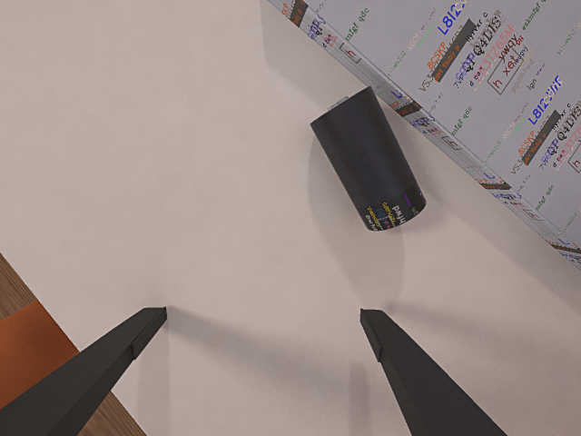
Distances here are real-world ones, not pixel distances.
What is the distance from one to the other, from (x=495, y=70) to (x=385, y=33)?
0.05 m

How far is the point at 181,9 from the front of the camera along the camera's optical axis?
103 mm

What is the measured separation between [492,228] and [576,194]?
38mm

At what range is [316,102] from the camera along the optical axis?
11.7cm

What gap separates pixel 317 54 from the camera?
0.11 m

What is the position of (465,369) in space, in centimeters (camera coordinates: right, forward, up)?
(9.6, 15.1, -8.3)

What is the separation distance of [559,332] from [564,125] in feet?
0.39

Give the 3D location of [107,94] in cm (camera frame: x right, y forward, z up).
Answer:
(-6.8, 10.2, 4.6)

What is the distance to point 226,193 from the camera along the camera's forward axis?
0.12m

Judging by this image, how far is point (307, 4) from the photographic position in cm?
9.8

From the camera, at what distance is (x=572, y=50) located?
0.12m

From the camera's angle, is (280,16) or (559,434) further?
(559,434)

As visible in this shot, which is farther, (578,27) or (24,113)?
(578,27)

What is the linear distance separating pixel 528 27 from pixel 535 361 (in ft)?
0.57

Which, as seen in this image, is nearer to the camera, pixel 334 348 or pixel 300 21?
pixel 300 21

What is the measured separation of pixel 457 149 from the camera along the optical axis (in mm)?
122

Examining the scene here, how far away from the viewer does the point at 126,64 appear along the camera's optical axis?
4.02 inches
